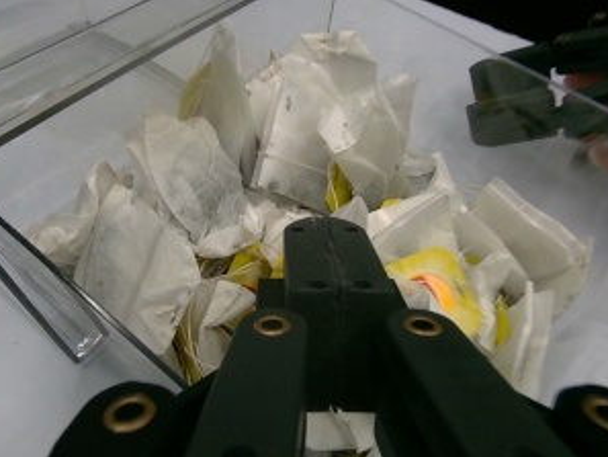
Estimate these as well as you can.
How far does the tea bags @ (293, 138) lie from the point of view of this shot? 155 millimetres.
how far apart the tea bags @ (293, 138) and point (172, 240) 56 millimetres.
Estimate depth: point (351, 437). 104 millimetres.
